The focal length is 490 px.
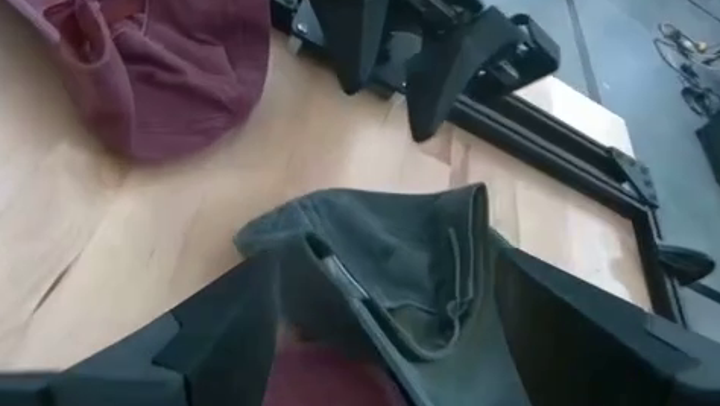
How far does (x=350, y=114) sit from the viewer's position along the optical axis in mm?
455

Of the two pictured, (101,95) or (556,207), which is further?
(556,207)

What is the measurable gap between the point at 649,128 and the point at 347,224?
10.098ft

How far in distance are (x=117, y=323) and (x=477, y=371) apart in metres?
0.22

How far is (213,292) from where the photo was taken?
0.08 m

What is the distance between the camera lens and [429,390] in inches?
11.59

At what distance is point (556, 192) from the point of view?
563 millimetres

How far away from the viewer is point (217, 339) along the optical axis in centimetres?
6.6

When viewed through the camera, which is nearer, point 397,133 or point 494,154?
point 397,133

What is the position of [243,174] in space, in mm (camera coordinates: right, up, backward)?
(-86, 21, -359)

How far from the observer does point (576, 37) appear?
10.055 ft

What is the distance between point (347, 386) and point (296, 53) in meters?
0.31

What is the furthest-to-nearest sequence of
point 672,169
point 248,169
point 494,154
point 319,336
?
point 672,169 > point 494,154 > point 248,169 > point 319,336

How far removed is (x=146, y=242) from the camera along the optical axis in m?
0.30

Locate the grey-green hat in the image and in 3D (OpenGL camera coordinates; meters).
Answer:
(395,262), at (0.024, -0.041, -0.340)

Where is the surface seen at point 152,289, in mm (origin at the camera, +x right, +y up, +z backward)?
(-123, -51, -284)

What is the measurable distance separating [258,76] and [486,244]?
0.22 m

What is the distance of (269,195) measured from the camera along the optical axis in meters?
0.36
